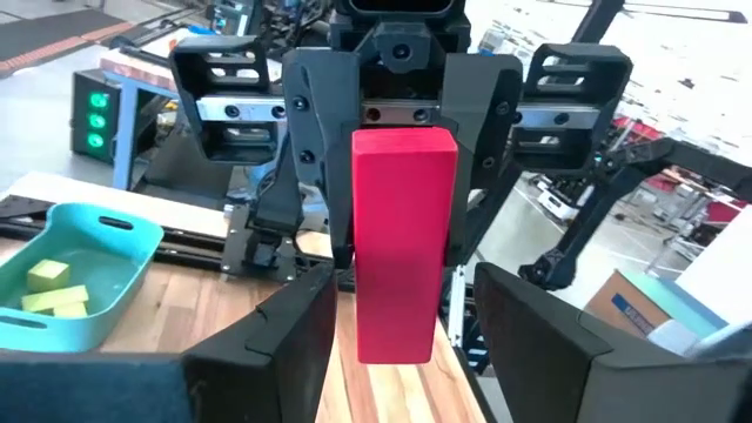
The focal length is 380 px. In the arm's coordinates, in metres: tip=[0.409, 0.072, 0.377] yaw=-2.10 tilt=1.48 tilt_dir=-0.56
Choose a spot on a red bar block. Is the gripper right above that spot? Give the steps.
Red bar block: pixel (405, 156)
Where the gripper would land: (413, 281)
Gap right in the picture ~ -0.017 m
Gap up in the picture ~ -0.003 m
Picture right, in the arm's axes = (cos(yaw), sin(yaw)) = (cos(-2.10), sin(-2.10)) = (-0.505, -0.863)
Picture up, in the arm's axes = (-sin(yaw), cos(yaw)) = (0.863, -0.505)
Move = gap right * picture right + gap up * picture up = -0.017 * (-0.505, -0.863) + (-0.003) * (0.863, -0.505) = (0.006, 0.016) m
Goal = tip + move = (0.409, 0.072) + (0.006, 0.016) = (0.415, 0.088) m
Distance to move = sqrt(0.006**2 + 0.016**2) = 0.017 m
Lined up (within 0.02 m)? 0.017 < 0.02, so yes
